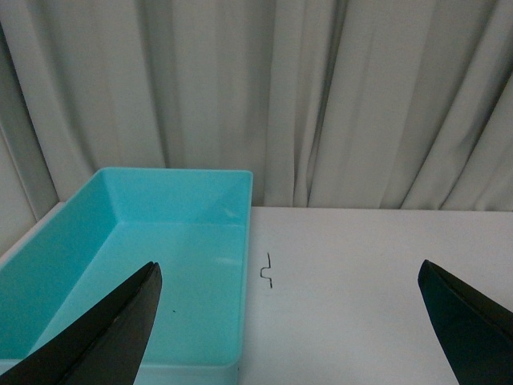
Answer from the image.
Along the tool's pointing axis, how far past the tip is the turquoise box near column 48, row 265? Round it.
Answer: 21 centimeters.
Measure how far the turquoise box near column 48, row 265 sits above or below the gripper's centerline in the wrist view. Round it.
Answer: 19 centimeters down.
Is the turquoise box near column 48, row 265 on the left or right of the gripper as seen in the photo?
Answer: Left.
